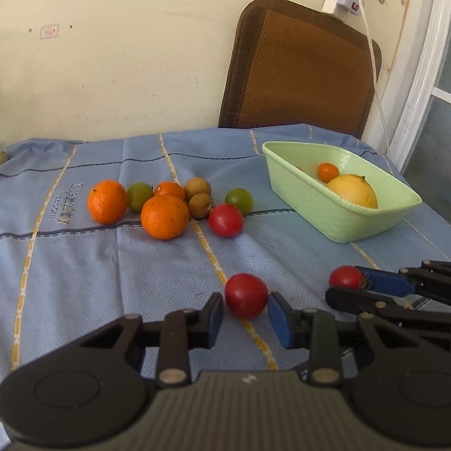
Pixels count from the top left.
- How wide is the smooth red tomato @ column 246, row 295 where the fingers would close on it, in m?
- The smooth red tomato @ column 246, row 295: about 0.026 m.
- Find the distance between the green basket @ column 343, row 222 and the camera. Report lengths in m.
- Around 0.230 m.
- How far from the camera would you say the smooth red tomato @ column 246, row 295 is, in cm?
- Estimated at 14.2 cm.
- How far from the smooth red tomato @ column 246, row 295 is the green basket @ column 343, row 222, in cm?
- Approximately 13.4 cm.
